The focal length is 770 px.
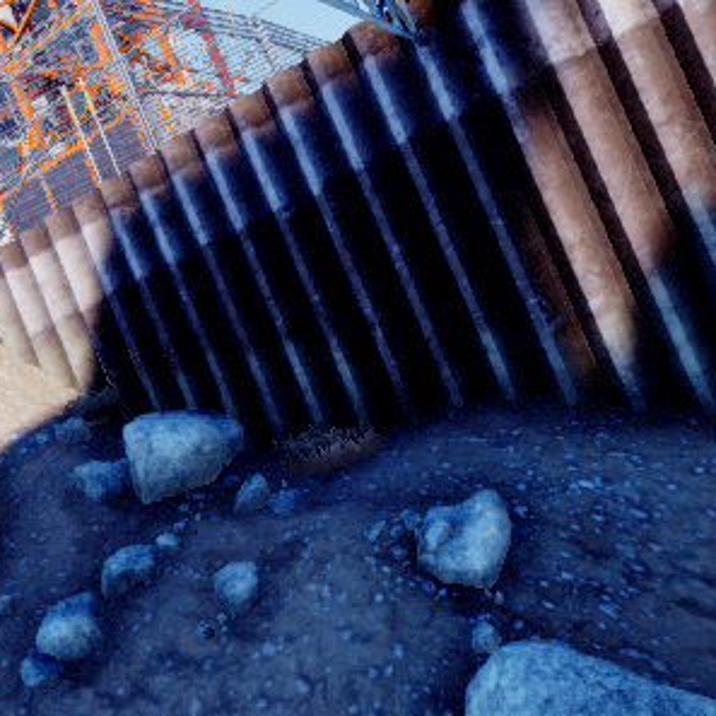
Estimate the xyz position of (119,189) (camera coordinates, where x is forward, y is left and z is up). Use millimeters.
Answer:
(8725, 2851, 2011)

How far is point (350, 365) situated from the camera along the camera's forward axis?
8089 mm

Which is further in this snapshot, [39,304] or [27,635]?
[39,304]

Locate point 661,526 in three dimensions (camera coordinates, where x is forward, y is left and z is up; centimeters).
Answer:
(588, -208, -116)

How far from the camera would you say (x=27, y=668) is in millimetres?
5532

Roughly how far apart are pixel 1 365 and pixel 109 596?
16.2ft

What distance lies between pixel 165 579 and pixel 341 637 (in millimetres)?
1671

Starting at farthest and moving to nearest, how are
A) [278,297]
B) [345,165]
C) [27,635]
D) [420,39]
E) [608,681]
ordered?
[278,297] > [345,165] > [420,39] > [27,635] > [608,681]

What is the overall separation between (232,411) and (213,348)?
747 mm

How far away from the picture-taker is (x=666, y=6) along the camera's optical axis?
642 cm

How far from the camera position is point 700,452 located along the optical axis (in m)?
6.54

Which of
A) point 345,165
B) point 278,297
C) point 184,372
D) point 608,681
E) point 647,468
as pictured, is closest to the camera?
point 608,681

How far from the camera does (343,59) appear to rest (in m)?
7.50

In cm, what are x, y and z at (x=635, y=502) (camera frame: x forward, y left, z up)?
(609, -198, -104)

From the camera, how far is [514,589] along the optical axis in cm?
526

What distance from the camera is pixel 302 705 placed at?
4.94 m

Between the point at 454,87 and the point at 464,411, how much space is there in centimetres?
303

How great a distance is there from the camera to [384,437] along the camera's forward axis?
7.66 metres

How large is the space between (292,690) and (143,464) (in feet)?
8.72

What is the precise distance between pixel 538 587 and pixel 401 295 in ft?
11.0

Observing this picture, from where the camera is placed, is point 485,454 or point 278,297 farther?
point 278,297

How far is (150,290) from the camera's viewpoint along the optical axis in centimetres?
879

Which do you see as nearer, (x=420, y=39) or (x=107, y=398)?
(x=420, y=39)
